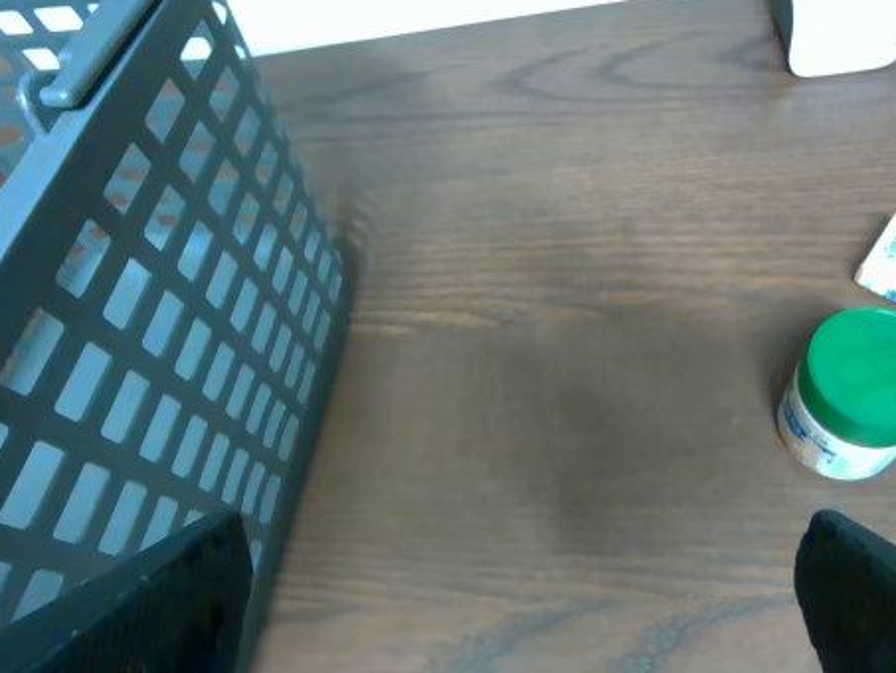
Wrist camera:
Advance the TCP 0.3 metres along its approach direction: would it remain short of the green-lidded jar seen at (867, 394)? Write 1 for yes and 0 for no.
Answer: 0
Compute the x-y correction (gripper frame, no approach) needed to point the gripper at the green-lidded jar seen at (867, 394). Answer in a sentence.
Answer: The in-plane displacement from the gripper axis to the green-lidded jar seen at (867, 394) amounts to 16.5 centimetres right and 9.4 centimetres down.
